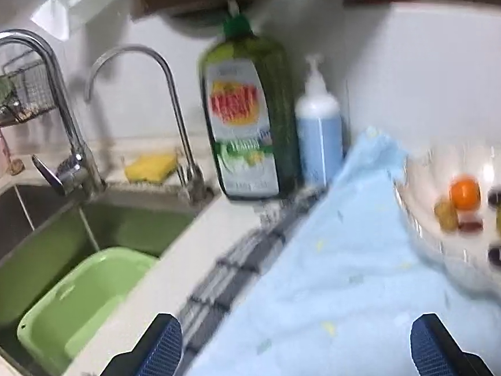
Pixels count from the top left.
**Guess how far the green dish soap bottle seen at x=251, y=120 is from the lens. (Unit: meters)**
0.420 meters

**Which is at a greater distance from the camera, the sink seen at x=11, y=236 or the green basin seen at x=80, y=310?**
the sink

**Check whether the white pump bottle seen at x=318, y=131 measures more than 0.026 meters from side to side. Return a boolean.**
true

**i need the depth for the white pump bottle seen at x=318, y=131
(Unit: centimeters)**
44.3 centimeters

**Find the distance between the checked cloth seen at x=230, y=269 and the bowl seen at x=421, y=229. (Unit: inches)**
7.8 inches

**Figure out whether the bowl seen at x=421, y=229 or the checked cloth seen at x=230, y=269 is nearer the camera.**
the bowl

